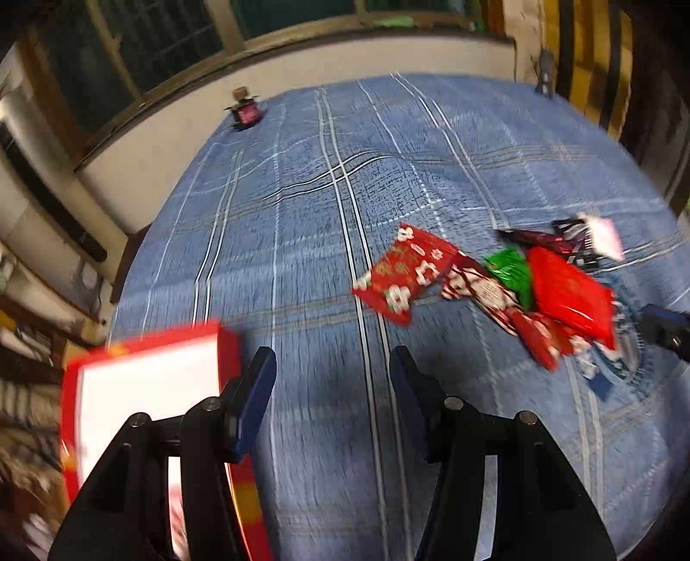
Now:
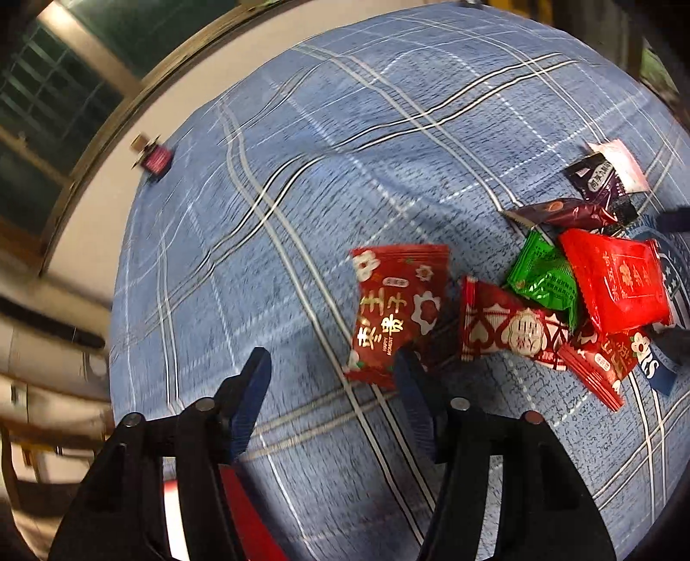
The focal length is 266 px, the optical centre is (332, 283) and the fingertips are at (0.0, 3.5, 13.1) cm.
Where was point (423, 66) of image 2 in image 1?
[480, 126]
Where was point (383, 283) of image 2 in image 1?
[410, 245]
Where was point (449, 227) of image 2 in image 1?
[456, 222]
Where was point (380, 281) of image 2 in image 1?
[408, 244]
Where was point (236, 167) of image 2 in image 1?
[326, 141]
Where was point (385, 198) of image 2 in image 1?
[423, 191]
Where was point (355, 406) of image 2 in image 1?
[358, 311]
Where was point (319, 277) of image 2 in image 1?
[362, 227]
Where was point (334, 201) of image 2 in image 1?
[389, 184]
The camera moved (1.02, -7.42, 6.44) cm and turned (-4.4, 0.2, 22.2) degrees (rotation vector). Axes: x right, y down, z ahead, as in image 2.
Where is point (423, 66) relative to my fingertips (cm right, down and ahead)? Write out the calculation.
Same point in image 1: (480, 126)
Lens distortion: too large to triangulate
Estimated depth ≈ 17.9 cm
Right of the camera ≈ 8.7 cm
Down from the camera ≈ -20.6 cm
Offset = (right, down, depth) - fingertips = (8.7, -20.6, 17.9) - (0.0, 3.5, 13.1) = (8.7, -24.1, 4.8) cm
Would the fingertips close on that exact spot? no
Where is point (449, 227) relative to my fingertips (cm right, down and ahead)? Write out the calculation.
Same point in image 1: (456, 222)
Lens distortion: too large to triangulate
Estimated depth ≈ 14.6 cm
Right of the camera ≈ 7.0 cm
Down from the camera ≈ -3.3 cm
Offset = (right, down, depth) - fingertips = (7.0, -3.3, 14.6) - (0.0, 3.5, 13.1) = (7.0, -6.8, 1.5) cm
Would the fingertips close on that exact spot? no
